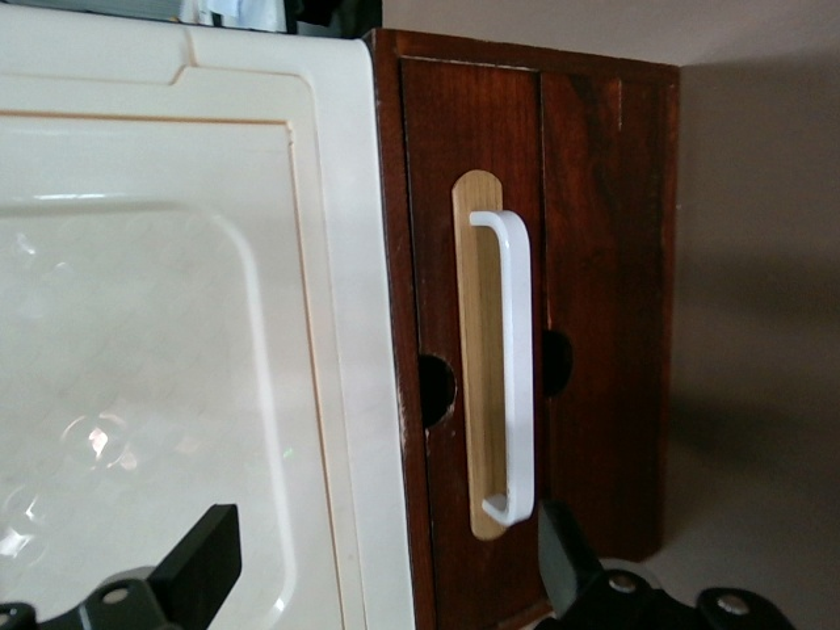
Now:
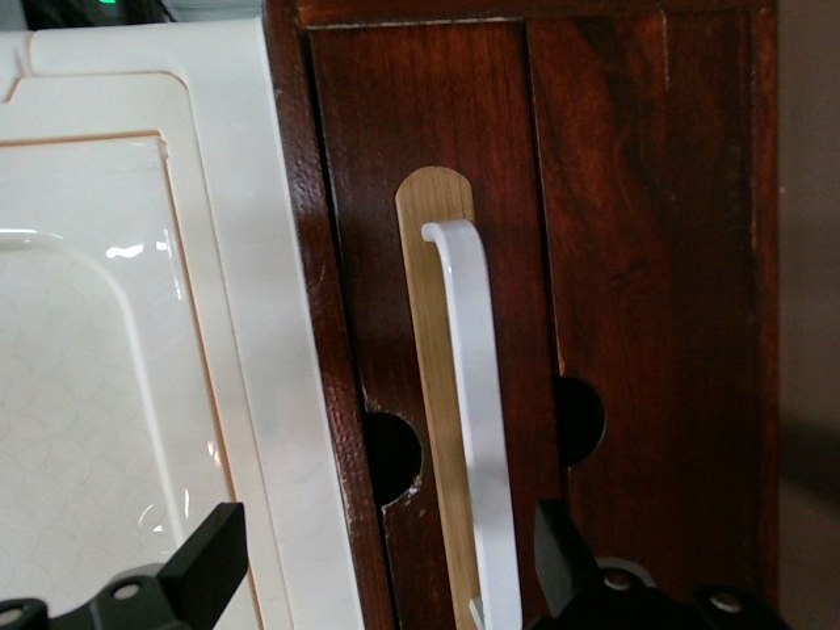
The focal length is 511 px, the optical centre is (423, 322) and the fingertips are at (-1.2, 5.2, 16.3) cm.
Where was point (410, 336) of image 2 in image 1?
[454, 296]
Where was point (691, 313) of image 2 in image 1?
[626, 287]
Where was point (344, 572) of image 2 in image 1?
[396, 483]
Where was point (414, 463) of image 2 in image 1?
[449, 395]
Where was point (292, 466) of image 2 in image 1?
[365, 399]
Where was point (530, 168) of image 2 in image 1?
[537, 177]
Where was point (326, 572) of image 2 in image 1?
[383, 484]
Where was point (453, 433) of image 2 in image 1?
[482, 371]
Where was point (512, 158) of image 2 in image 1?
[526, 169]
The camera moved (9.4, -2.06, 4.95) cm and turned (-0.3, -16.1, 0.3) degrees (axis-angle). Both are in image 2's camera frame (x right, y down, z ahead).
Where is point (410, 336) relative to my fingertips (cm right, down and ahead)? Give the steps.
Same point in image 1: (454, 296)
Lens distortion: small
Without the rotation = (454, 296) rotated by (0.3, 16.1, -0.3) degrees = (605, 291)
Disparity in x = 605 - 410 = 195 px
Pixels from centre = 605 - 423 = 182 px
Depth = (focal length * move right - pixels from centre * move ahead) / disparity = (511 * 9.4 - 182 * 4.95) / 195 = (4803.4 - 900.9) / 195 = 3902.5 / 195 = 20.0 cm
Right of the camera = (x - centre x) * depth / focal length = (410 - 423) * 20.0 / 511 = -0.5 cm
Down from the camera = (y - centre y) * depth / focal length = (336 - 322) * 20.0 / 511 = 0.5 cm
From the fingertips = (right, down, depth) - fingertips = (-0.5, 0.5, 20.0) - (-1.2, 5.2, 16.3) = (0.7, -4.7, 3.7) cm
Would closing now pinch that exact spot? no
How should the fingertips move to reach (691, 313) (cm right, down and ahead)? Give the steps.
Same point in image 1: (626, 287)
Lens distortion: small
Without the rotation = (626, 287) rotated by (0.3, 16.1, -0.3) degrees = (819, 276)
Disparity in x = 819 - 691 = 128 px
Pixels from centre = 819 - 423 = 396 px
Depth = (focal length * move right - pixels from centre * move ahead) / disparity = (511 * 9.4 - 396 * 4.95) / 128 = (4803.4 - 1960.2) / 128 = 2843.2 / 128 = 22.2 cm
Right of the camera = (x - centre x) * depth / focal length = (691 - 423) * 22.2 / 511 = 11.6 cm
Down from the camera = (y - centre y) * depth / focal length = (313 - 322) * 22.2 / 511 = -0.4 cm
From the fingertips = (right, down, depth) - fingertips = (11.6, -0.4, 22.2) - (-1.2, 5.2, 16.3) = (12.8, -5.6, 5.9) cm
Would closing now pinch that exact spot? no
